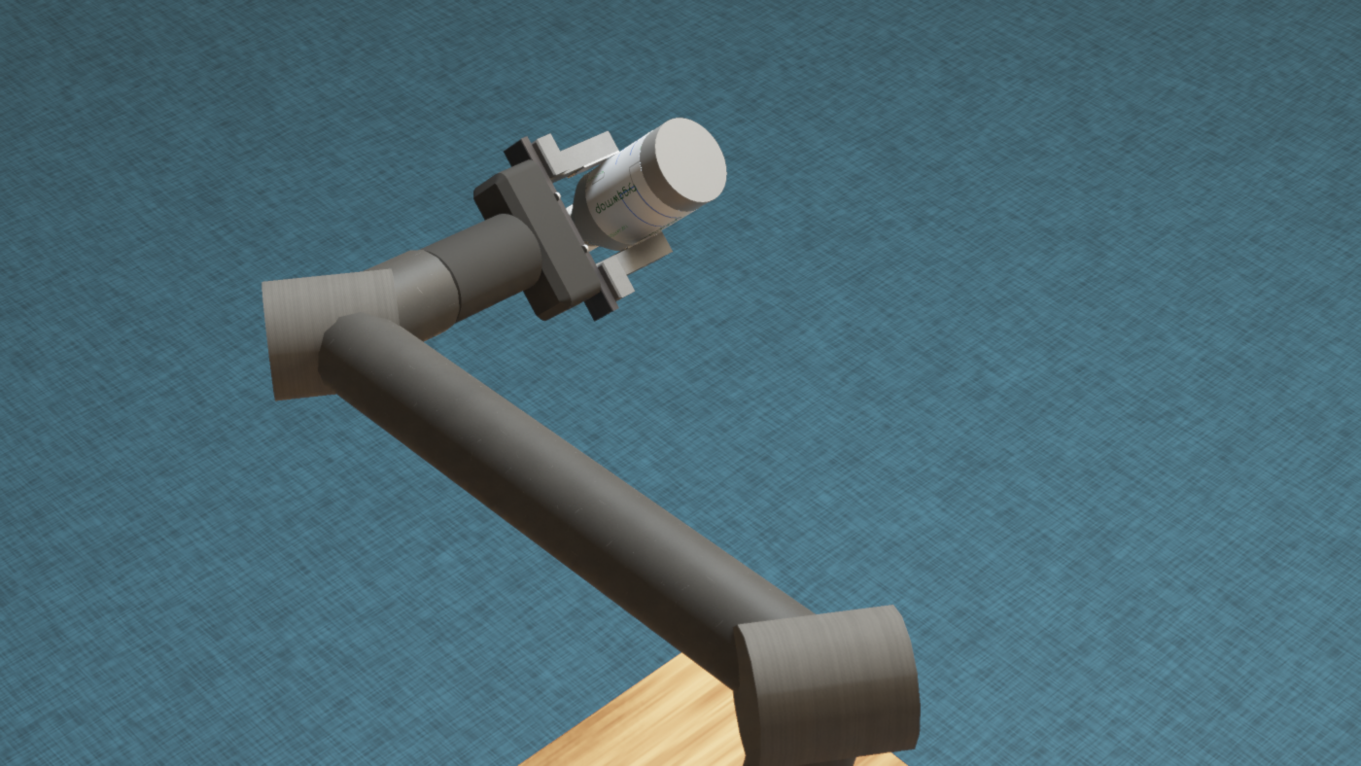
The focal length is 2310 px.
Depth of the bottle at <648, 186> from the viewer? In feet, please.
4

